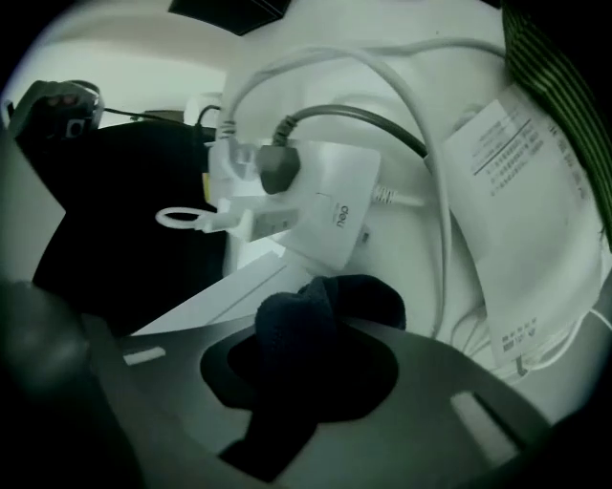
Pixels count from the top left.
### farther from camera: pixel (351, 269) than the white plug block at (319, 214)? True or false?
True.

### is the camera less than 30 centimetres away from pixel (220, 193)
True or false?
True.

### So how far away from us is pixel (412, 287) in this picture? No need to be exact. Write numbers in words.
Eleven centimetres.

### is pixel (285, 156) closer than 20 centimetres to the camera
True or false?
True.

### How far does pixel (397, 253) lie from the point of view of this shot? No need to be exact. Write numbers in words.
Eleven centimetres.

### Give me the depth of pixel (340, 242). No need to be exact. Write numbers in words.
Eleven centimetres.

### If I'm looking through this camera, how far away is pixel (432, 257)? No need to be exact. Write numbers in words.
Ten centimetres.

